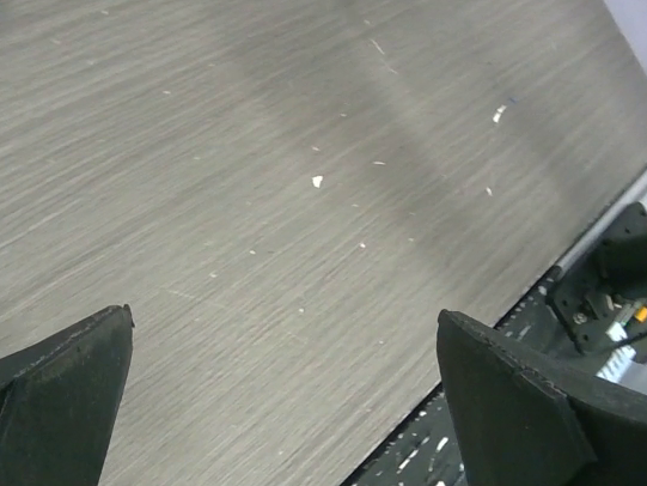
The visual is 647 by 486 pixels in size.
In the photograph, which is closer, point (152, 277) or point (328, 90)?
point (152, 277)

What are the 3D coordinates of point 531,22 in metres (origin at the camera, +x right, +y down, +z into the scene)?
(0.233, -0.247, 0.597)

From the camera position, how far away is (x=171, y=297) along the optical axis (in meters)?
0.34

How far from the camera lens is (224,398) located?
0.34 meters

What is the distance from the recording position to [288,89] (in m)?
0.42

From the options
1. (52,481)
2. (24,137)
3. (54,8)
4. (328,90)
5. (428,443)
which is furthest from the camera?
(328,90)

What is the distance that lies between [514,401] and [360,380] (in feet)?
0.99

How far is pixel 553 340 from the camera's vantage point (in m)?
0.49

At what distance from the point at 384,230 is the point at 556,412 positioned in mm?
352

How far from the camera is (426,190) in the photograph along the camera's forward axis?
465mm

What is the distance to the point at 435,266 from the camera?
17.73 inches

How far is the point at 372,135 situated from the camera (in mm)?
450

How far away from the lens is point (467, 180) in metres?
0.49

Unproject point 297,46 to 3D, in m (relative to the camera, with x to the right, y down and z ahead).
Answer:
(-0.022, -0.164, 0.434)

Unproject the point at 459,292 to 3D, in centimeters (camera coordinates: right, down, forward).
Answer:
(11.8, 4.3, 45.7)

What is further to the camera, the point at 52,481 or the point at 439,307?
the point at 439,307

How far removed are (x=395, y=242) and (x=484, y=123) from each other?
17.6 centimetres

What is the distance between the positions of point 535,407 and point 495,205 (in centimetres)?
43.5

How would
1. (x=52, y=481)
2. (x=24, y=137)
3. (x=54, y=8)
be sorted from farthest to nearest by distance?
(x=54, y=8) > (x=24, y=137) > (x=52, y=481)

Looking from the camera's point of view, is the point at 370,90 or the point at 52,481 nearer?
the point at 52,481

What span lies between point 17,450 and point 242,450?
0.27 meters

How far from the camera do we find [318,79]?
1.431ft

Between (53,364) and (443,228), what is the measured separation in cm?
40.2
